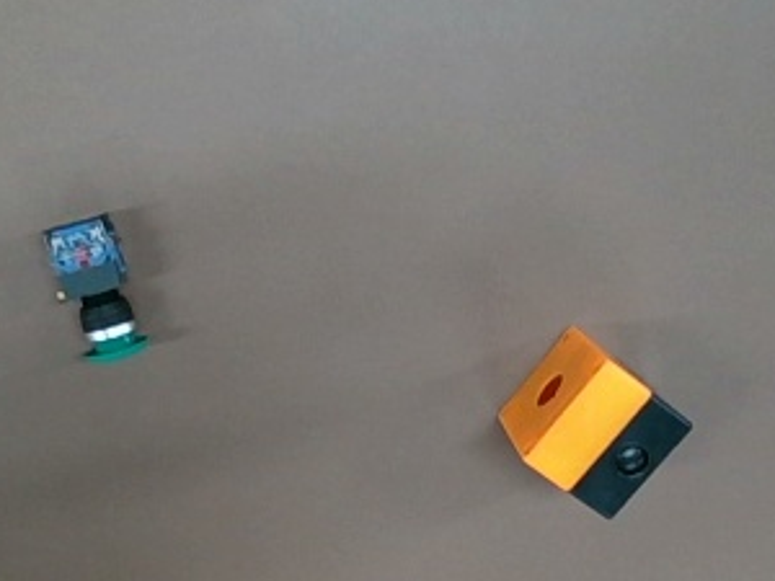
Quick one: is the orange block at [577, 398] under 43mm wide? Nope.
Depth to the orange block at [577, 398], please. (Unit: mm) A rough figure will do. 537mm.
